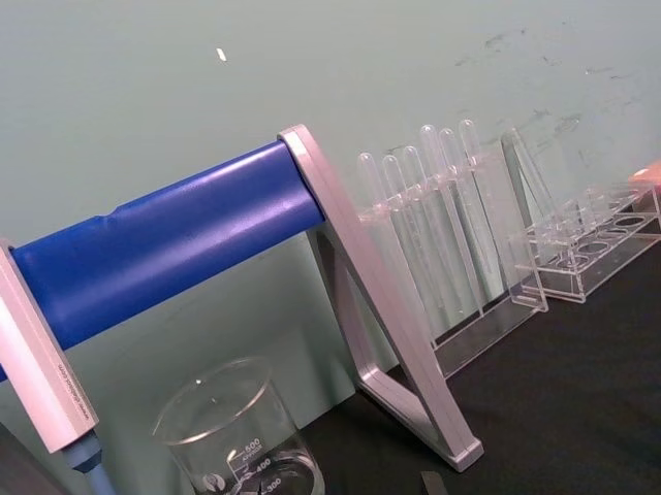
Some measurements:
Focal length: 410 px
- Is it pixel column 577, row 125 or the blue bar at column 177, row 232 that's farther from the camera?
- Pixel column 577, row 125
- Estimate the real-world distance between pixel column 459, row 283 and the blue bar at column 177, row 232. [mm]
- 366 mm
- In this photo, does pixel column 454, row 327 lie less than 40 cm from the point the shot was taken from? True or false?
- False
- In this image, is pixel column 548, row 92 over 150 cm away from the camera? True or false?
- False
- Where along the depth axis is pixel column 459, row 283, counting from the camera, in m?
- 0.516 m
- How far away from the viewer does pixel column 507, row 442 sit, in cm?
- 34.4 cm
